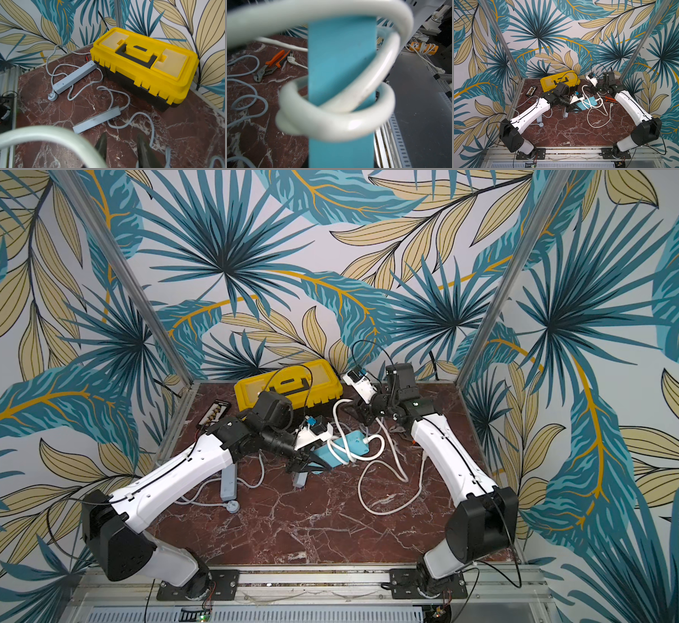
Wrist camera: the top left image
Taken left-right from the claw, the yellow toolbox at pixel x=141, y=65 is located 60 mm right.
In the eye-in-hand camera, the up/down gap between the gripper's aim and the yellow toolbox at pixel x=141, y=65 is 5 mm up.
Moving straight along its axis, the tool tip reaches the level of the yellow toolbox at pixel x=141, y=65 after 214 mm.
